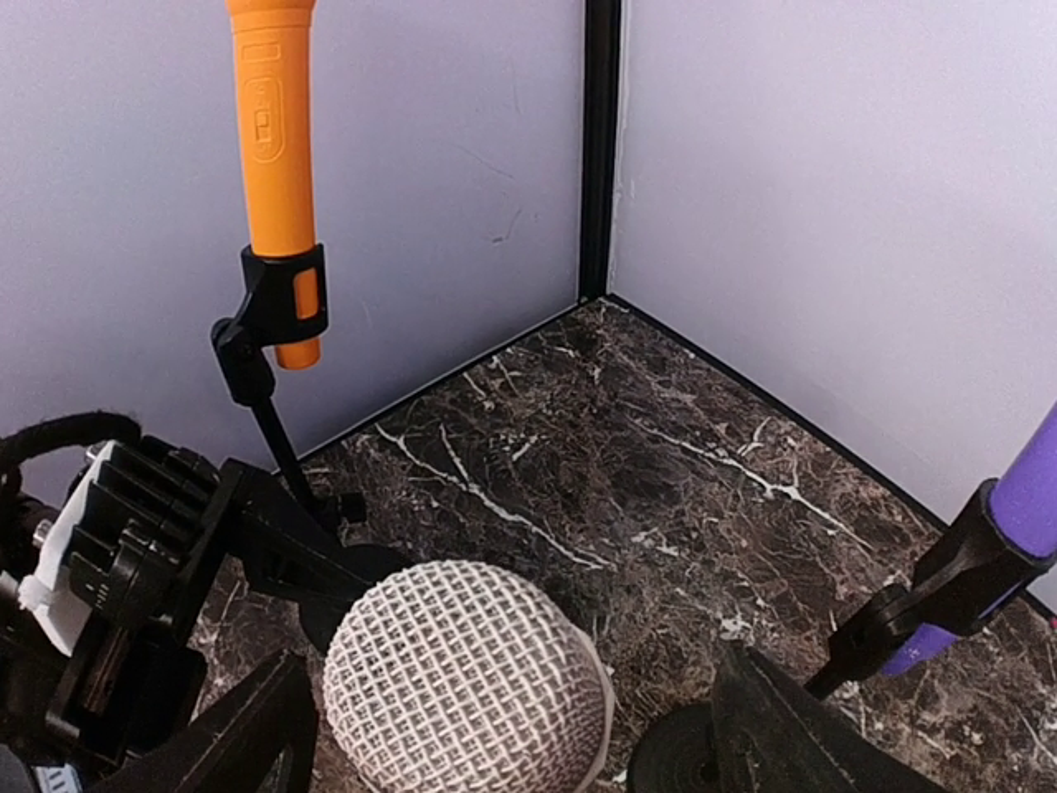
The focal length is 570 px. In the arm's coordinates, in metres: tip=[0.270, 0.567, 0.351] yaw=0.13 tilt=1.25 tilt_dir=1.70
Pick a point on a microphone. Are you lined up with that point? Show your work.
Microphone: at (464, 684)
Going straight down, the gripper lands at: (515, 685)
Error right in the picture ≈ -0.007 m
Error up in the picture ≈ -0.007 m
Picture right, in the arm's axes = (cos(yaw), sin(yaw)) = (cos(0.13), sin(0.13)) = (0.992, 0.130)
Picture up, in the arm's axes = (-sin(yaw), cos(yaw)) = (-0.130, 0.992)
Move = error right × picture right + error up × picture up = -0.007 × (0.992, 0.130) + (-0.007) × (-0.130, 0.992) = (-0.006, -0.008) m
New position = tip + move = (0.270, 0.567) + (-0.006, -0.008) = (0.264, 0.559) m
Length of the move = √((-0.006)² + (-0.008)²) = 0.010 m
Lined up (within 0.02 m)? 0.010 < 0.02, so yes
